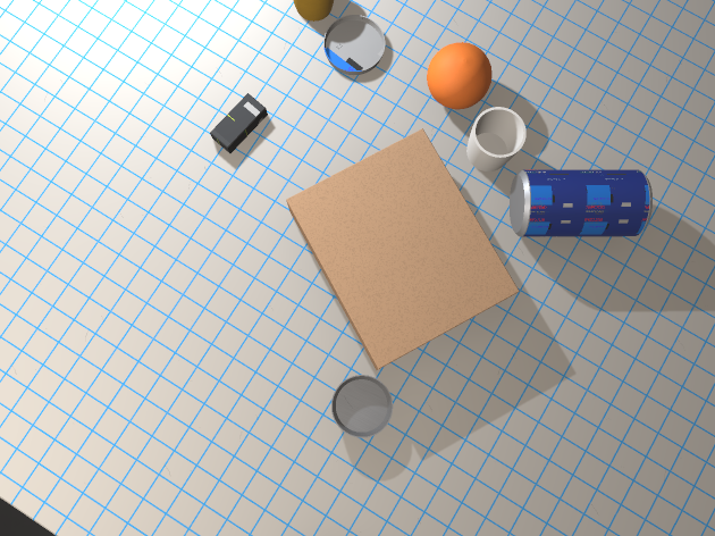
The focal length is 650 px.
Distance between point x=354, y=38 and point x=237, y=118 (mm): 158mm
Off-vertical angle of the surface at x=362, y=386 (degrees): 89 degrees
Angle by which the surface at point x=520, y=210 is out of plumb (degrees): 1 degree
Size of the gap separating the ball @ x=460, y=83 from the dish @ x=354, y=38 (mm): 55mm
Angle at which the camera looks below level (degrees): 80 degrees
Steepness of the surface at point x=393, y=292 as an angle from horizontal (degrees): 0 degrees
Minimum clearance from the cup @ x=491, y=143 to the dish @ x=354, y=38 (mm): 127mm
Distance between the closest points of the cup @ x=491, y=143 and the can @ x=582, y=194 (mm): 15mm
